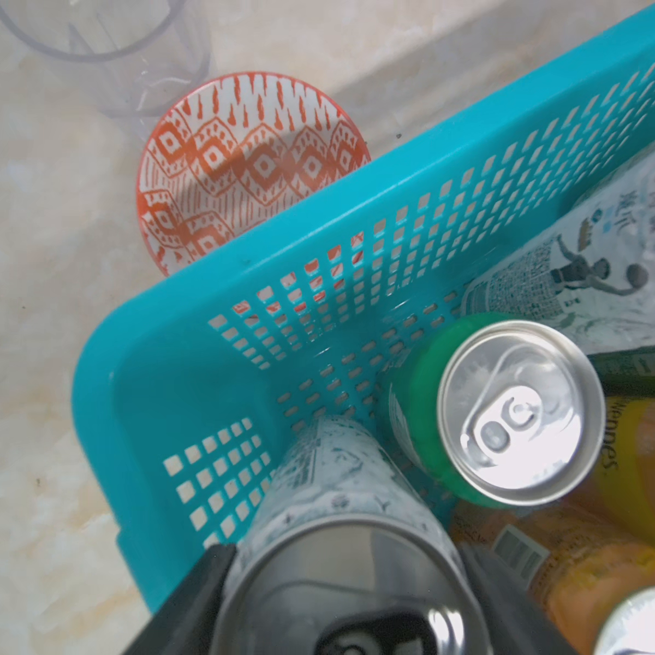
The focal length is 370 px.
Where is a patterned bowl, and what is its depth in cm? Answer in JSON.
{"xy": [256, 140], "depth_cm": 19.6}
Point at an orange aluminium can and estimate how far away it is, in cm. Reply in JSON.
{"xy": [576, 560], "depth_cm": 13.3}
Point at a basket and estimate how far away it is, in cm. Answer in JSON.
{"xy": [260, 339], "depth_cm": 17.5}
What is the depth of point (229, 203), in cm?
21.0
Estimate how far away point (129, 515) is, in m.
0.118
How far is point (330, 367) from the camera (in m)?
0.225
